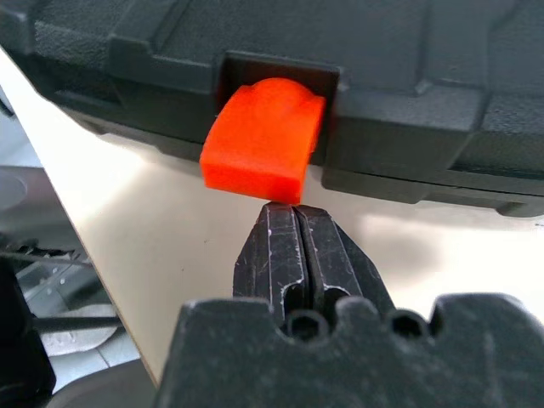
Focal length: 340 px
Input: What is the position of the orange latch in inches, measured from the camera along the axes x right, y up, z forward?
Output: (-0.1, 0.6, 3.3)
